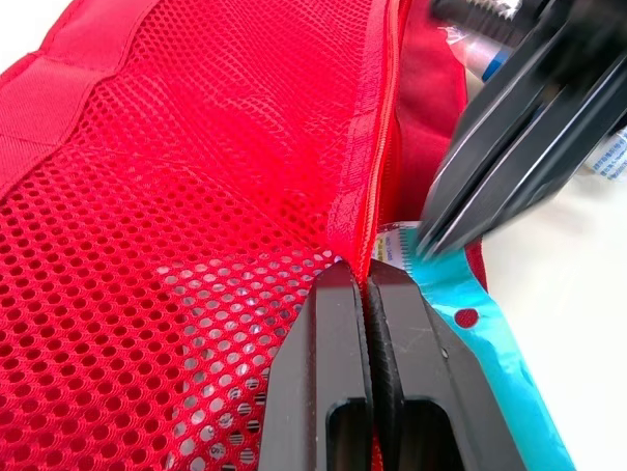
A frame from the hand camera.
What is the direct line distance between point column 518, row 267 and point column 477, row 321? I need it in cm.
They're about 4.8 centimetres apart.
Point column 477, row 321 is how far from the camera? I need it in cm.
It's 10.8 centimetres away.
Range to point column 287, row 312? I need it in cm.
Its depth is about 10.4 centimetres.
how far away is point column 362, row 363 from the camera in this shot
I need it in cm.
The depth is 6.1 centimetres.
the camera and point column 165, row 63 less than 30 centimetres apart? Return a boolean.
true
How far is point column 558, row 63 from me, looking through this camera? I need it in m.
Maybe 0.111 metres.
